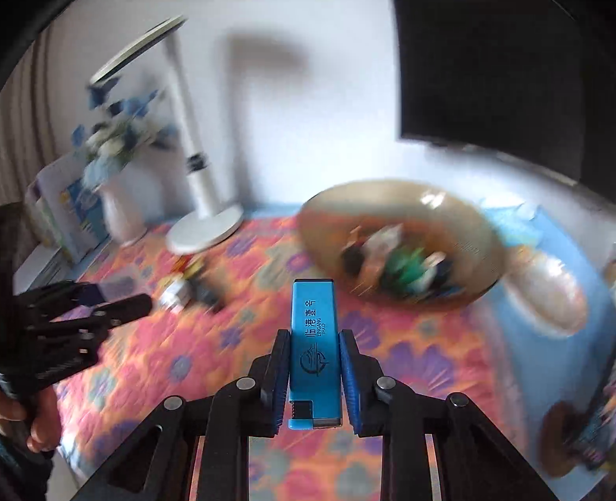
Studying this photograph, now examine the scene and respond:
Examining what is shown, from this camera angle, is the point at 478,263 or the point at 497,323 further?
the point at 478,263

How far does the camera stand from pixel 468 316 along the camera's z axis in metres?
0.228

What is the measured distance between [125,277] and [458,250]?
15.53 inches

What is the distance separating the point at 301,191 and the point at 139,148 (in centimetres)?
38.2

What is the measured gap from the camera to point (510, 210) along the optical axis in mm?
327

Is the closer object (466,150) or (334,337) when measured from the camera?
(334,337)

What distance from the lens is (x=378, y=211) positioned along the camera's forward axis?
1.277 ft

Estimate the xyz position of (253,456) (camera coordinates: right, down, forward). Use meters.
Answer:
(-0.046, 0.165, 0.140)

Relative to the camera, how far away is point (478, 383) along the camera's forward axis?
0.162m

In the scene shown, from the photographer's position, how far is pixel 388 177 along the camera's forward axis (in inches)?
17.74

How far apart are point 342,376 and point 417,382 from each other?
135 millimetres

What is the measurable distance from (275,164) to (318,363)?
17.25 inches

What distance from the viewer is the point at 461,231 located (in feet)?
1.022

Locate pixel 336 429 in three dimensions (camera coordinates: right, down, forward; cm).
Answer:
(2.3, 14.4, 15.7)

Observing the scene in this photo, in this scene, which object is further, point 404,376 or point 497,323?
point 497,323

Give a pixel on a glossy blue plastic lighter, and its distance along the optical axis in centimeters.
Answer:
[314, 342], 10.9 centimeters

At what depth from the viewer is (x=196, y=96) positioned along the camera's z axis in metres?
0.389

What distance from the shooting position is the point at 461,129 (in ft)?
0.915
